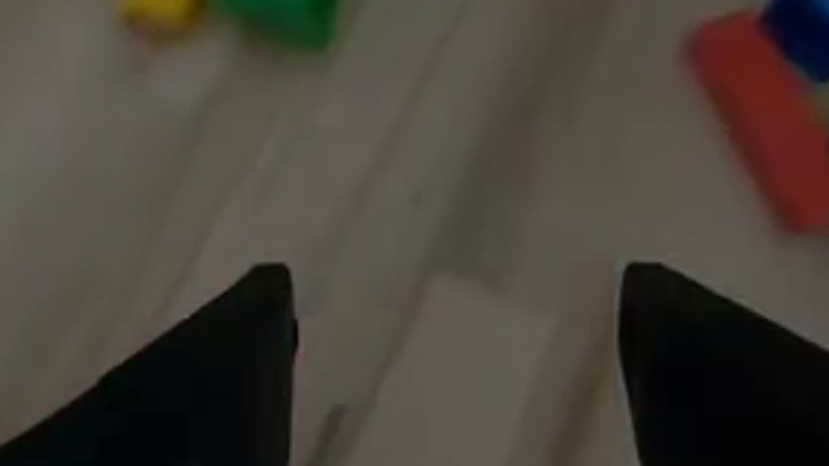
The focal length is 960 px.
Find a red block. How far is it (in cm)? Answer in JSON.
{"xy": [747, 78], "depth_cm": 31.8}
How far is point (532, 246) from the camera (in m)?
0.31
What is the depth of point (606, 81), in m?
0.33
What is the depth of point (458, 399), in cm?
29.1
